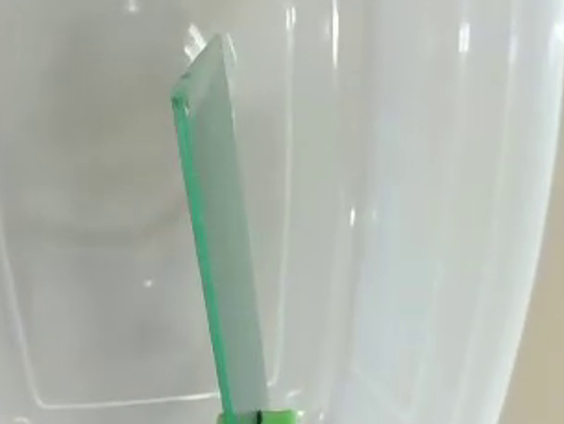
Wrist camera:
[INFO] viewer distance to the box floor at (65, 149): 24.6 centimeters.
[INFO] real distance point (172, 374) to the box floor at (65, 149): 11.4 centimeters.
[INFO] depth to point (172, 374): 29.4 centimeters.
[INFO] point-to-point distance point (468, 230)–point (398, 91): 6.7 centimeters.
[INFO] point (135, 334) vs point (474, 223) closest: Point (474, 223).
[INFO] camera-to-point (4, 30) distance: 22.4 centimeters.
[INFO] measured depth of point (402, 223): 26.0 centimeters.
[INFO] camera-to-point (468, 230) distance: 20.9 centimeters.
